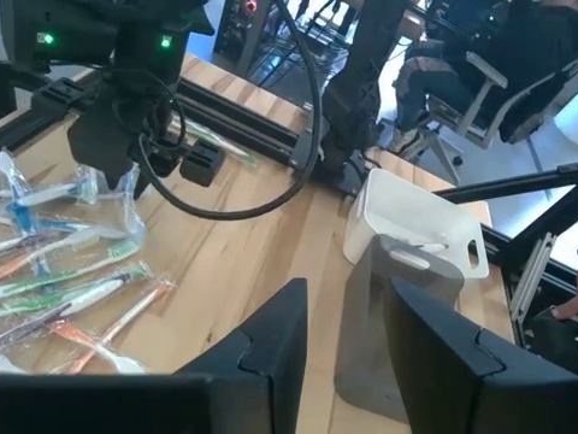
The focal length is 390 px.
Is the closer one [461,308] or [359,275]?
[359,275]

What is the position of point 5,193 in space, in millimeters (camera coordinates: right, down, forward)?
(-299, -25, 431)

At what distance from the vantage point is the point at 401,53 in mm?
2214

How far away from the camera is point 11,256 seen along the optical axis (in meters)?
0.390

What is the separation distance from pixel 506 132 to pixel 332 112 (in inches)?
75.66

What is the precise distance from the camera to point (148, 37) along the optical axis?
326mm

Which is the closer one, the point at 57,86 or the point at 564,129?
the point at 57,86

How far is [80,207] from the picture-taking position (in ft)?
1.501

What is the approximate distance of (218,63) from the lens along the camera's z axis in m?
2.338

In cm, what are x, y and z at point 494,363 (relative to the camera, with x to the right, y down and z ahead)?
(3.2, 2.3, 5.9)

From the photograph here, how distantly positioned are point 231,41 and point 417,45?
3.575 ft

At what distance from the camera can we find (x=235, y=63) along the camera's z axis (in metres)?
2.398

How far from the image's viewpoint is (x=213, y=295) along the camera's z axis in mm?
446

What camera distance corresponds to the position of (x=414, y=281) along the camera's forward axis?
0.526 metres

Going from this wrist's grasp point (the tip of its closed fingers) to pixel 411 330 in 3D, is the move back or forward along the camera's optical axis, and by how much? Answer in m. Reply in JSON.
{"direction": "back", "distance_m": 0.027}

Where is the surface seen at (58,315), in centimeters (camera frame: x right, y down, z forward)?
(-20.8, 8.9, 36.5)

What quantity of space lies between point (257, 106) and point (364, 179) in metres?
0.249

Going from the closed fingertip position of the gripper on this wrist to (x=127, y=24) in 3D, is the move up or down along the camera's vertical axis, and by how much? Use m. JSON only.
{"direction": "up", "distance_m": 0.173}

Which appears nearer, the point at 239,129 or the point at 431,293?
the point at 431,293

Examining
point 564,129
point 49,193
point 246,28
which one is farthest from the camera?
point 564,129

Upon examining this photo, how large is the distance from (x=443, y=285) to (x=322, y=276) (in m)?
0.164

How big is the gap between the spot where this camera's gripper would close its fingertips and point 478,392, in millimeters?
54

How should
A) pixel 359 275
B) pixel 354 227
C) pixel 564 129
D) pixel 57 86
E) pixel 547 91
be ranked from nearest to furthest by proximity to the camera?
pixel 57 86 < pixel 359 275 < pixel 354 227 < pixel 547 91 < pixel 564 129

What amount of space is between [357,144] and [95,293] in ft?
1.297

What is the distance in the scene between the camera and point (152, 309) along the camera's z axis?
0.411m

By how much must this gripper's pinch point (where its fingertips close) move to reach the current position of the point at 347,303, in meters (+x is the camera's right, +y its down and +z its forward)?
(0.057, 0.090, 0.383)

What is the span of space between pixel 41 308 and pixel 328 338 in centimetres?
29.3
